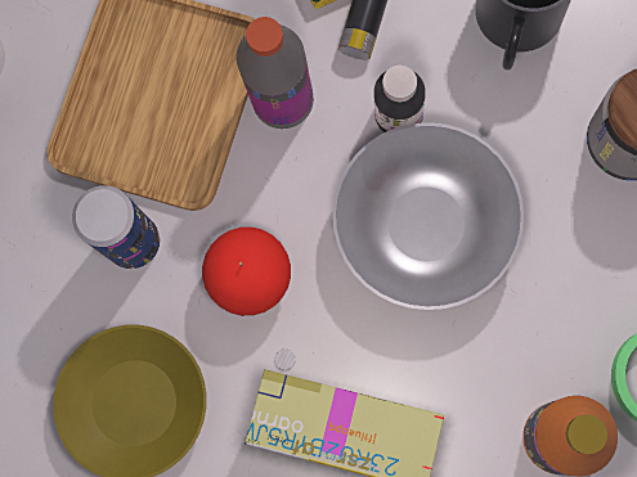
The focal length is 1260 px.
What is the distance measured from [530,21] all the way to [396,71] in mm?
132

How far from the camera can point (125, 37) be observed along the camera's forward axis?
4.034ft

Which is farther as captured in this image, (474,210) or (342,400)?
(474,210)

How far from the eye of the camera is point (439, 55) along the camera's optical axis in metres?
1.21

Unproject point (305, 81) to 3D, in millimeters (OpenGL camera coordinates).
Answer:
(-12, 140, -1120)

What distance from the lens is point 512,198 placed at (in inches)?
45.03

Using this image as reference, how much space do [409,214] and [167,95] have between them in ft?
0.86

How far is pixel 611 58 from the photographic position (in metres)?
1.20

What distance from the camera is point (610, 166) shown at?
3.782ft

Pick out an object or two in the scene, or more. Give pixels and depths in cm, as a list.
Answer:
- battery (363, 23): 118.8 cm

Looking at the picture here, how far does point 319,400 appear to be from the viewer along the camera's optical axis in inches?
41.83

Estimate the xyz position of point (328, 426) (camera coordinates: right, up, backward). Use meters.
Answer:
(0.009, -0.157, -1.058)

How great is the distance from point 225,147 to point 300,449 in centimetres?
30.6

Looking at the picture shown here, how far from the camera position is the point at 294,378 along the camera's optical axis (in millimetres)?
1067

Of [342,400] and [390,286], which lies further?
[390,286]

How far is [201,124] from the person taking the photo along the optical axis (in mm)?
1210

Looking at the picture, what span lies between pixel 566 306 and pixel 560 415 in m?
0.17
